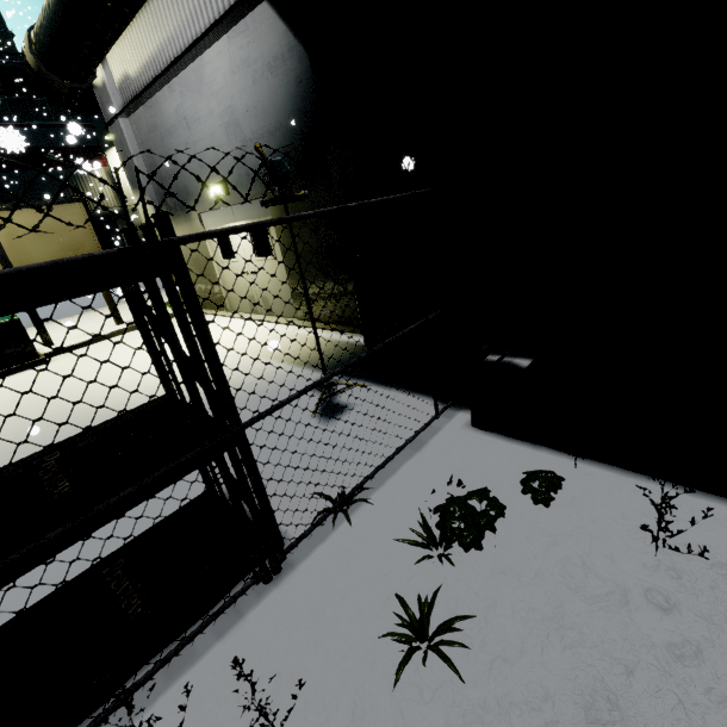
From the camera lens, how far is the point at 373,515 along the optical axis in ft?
9.32

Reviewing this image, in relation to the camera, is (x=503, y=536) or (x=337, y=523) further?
(x=337, y=523)

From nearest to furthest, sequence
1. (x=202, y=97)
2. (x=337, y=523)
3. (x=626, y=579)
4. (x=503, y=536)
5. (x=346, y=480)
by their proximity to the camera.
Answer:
(x=626, y=579), (x=503, y=536), (x=337, y=523), (x=346, y=480), (x=202, y=97)

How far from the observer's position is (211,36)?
6.36 m

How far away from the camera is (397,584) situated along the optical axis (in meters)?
2.29

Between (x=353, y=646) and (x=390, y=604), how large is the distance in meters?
0.29

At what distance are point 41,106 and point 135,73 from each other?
2868 centimetres

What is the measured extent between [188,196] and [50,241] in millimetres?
7095

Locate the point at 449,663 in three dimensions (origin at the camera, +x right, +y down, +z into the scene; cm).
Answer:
(41, 140, 177)

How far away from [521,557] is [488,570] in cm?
23

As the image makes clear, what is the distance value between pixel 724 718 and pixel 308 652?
1.84 m

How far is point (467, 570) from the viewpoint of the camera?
7.55 ft

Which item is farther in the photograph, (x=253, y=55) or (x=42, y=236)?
(x=42, y=236)

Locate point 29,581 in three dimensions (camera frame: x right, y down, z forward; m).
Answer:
(-2.48, 1.62, 2.85)

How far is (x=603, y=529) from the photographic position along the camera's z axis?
7.82ft

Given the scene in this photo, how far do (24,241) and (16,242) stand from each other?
0.70 ft

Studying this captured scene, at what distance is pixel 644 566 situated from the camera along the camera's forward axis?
2.14m

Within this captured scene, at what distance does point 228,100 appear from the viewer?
6975 mm

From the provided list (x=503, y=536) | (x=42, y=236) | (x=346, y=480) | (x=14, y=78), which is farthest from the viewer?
(x=14, y=78)

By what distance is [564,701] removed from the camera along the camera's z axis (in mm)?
1655

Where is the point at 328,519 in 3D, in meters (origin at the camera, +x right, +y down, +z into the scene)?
(-0.26, 1.19, 2.89)

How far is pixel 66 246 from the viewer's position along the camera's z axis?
13089 mm

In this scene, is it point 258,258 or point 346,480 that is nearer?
point 346,480
